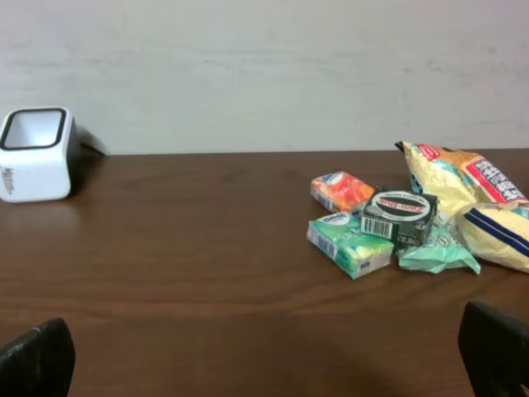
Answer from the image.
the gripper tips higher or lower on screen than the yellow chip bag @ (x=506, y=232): Lower
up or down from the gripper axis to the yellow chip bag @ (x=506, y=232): Down
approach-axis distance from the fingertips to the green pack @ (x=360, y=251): 237mm
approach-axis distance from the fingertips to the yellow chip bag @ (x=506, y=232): 231mm
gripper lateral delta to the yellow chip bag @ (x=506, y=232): Right 225mm
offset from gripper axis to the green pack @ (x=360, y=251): Right 96mm, down 115mm
